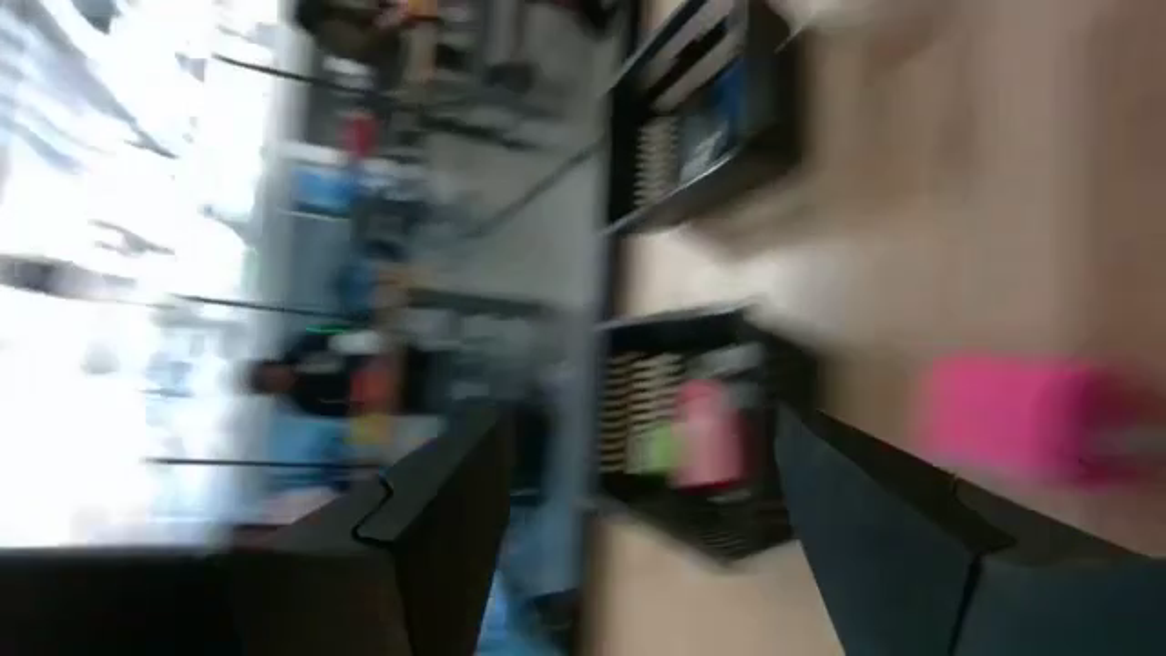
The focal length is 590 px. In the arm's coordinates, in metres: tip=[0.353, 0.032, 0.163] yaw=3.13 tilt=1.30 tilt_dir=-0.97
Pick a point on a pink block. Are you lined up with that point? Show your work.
Pink block: at (1021, 418)
Where the gripper would land if lowered vertically: (1105, 524)
Gap right in the picture ≈ 0.008 m (measured parallel to the ground, though from here the point appears left of the landing spot)
Gap up in the picture ≈ 0.022 m
Picture right, in the arm's axes = (cos(yaw), sin(yaw)) = (cos(3.13), sin(3.13)) = (-1.000, 0.012)
Picture up, in the arm's axes = (-sin(yaw), cos(yaw)) = (-0.012, -1.000)
Move = gap right × picture right + gap up × picture up = 0.008 × (-1.000, 0.012) + 0.022 × (-0.012, -1.000) = (-0.008, -0.022) m
Target = tip + move = (0.353, 0.032) + (-0.008, -0.022) = (0.345, 0.010) m
Distance to move = √((-0.008)² + (-0.022)²) = 0.023 m
Lined up (within 0.02 m)? 0.023 ≥ 0.02, so no
